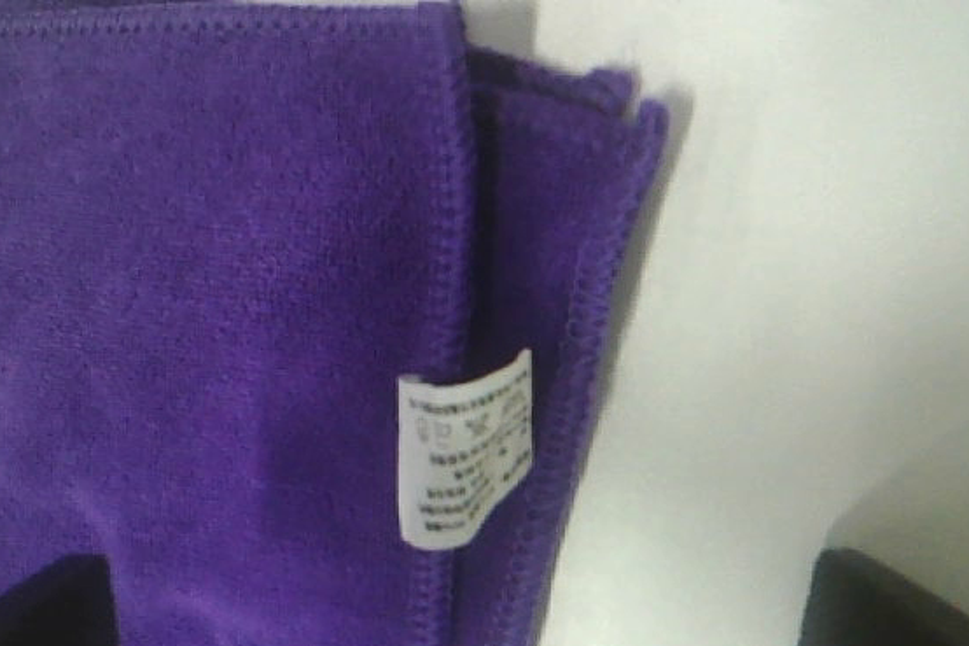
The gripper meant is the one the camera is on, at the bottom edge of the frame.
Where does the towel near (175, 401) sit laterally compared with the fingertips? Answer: 2 in to the left
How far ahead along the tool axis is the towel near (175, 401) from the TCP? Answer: approximately 2 in
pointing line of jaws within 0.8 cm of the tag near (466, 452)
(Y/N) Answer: N
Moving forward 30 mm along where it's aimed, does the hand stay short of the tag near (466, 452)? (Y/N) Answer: N
